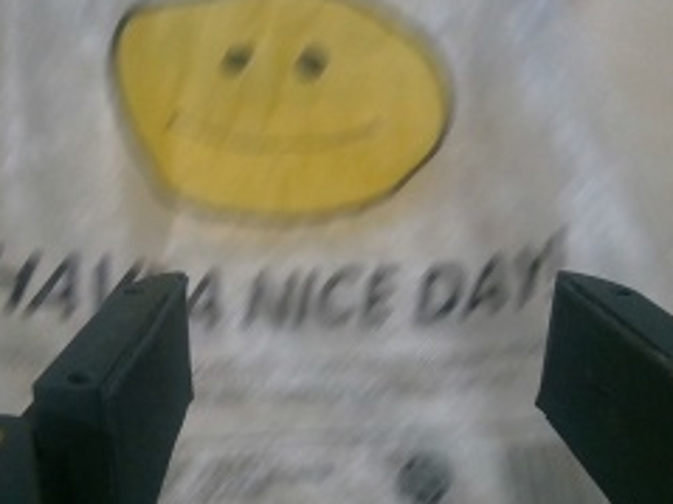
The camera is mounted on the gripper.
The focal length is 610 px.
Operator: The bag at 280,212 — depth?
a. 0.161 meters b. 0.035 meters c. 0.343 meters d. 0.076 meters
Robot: a.
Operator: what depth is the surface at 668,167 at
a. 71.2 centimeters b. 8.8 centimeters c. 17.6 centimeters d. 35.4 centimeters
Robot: c.
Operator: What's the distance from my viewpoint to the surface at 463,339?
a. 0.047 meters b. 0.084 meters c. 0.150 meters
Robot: c.
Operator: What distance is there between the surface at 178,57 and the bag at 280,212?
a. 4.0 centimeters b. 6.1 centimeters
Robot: b.
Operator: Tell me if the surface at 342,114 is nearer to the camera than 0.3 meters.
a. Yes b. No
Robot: a.
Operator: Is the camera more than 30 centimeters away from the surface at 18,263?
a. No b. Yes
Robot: a.
